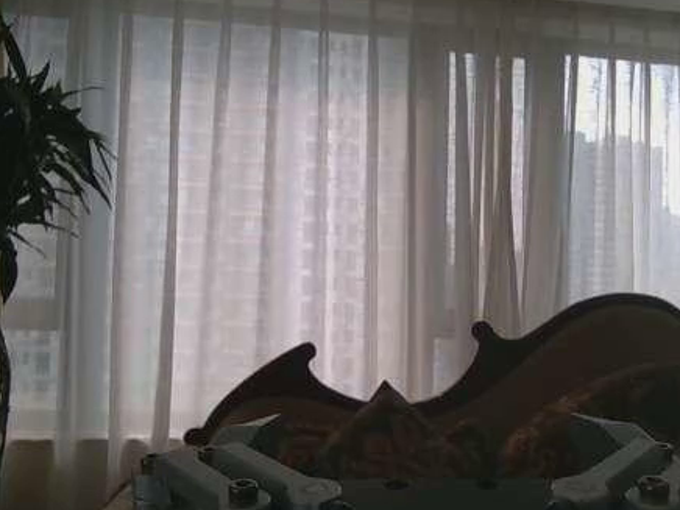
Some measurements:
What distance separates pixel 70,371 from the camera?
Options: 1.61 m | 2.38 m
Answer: 2.38 m
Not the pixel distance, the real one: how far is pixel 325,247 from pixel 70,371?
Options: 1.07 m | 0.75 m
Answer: 1.07 m
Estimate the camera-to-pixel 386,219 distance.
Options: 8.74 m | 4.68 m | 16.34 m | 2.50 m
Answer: 2.50 m
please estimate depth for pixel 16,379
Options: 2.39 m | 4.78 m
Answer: 2.39 m
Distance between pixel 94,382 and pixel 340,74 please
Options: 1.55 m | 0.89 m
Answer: 1.55 m
